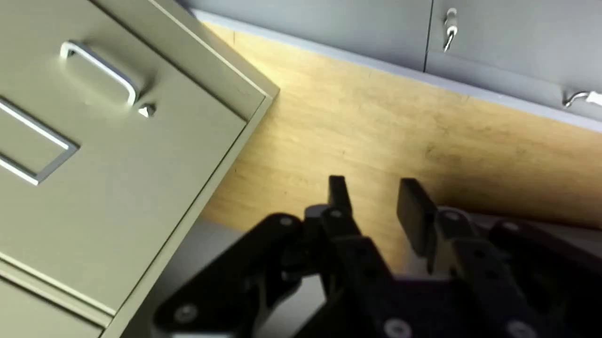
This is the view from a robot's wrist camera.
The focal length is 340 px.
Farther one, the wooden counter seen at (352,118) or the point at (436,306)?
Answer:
wooden counter seen at (352,118)
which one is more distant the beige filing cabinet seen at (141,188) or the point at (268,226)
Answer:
beige filing cabinet seen at (141,188)
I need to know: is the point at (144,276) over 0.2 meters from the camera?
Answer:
Yes.
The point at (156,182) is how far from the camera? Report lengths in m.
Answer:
0.417
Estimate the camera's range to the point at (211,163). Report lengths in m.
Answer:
0.468
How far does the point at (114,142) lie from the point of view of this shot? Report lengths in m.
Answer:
0.403
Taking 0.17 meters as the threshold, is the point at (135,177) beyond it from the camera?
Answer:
Yes.
